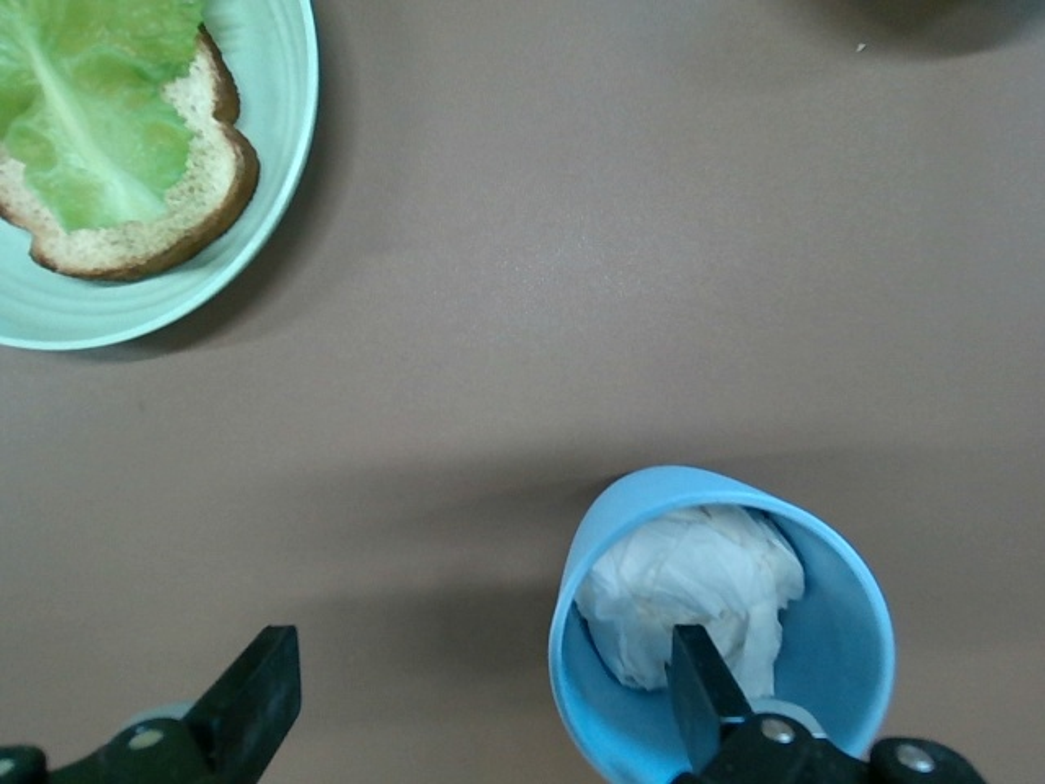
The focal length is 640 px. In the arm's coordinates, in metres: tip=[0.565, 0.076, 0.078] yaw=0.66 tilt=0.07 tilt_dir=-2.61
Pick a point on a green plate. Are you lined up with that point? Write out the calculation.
Green plate: pixel (53, 311)
Where the gripper would land: (516, 538)
Error right in the picture ≈ -0.177 m
Error up in the picture ≈ 0.093 m
Picture right, in the arm's axes = (cos(yaw), sin(yaw)) = (cos(0.66), sin(0.66)) = (0.790, 0.613)
Picture up, in the arm's axes = (-sin(yaw), cos(yaw)) = (-0.613, 0.790)
Move = error right × picture right + error up × picture up = -0.177 × (0.790, 0.613) + 0.093 × (-0.613, 0.790) = (-0.197, -0.035) m
Target = tip + move = (0.565, 0.076) + (-0.197, -0.035) = (0.368, 0.041) m
Distance to move = √((-0.197)² + (-0.035)²) = 0.200 m
Lined up (within 0.02 m)? 0.200 ≥ 0.02, so no
